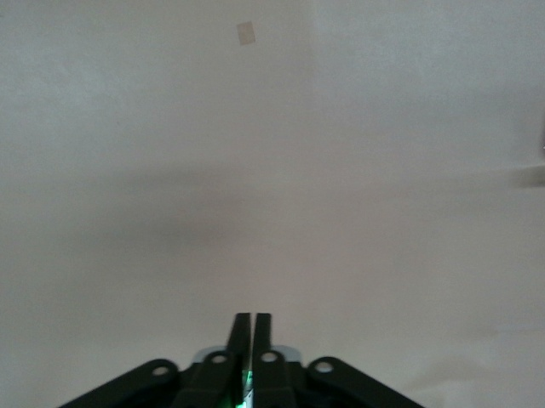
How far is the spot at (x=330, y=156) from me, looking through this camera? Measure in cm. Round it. 54 cm
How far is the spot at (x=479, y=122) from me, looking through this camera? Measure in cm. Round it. 52 cm
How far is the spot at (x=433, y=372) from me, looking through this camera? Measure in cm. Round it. 68 cm
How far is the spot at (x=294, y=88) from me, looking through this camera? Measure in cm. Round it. 51 cm
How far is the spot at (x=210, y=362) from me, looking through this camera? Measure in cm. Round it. 12 cm
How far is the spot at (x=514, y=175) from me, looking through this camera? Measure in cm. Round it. 55 cm
